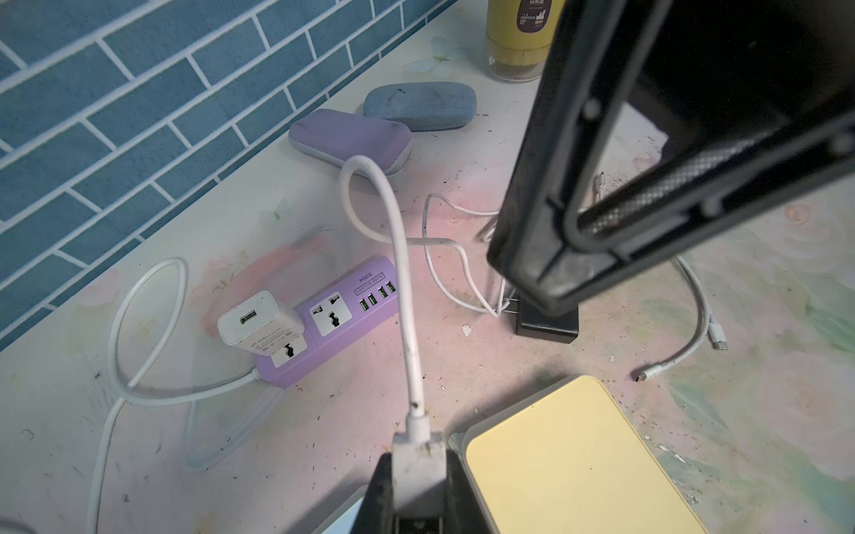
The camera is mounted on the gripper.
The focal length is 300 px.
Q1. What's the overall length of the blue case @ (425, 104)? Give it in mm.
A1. Roughly 154 mm.

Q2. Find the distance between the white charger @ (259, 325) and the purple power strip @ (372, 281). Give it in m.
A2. Roughly 0.109 m.

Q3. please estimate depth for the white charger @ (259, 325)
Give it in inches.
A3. Roughly 9.2 in.

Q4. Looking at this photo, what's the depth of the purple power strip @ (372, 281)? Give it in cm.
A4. Roughly 30.3 cm.

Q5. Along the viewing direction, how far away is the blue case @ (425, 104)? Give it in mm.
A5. Roughly 403 mm.

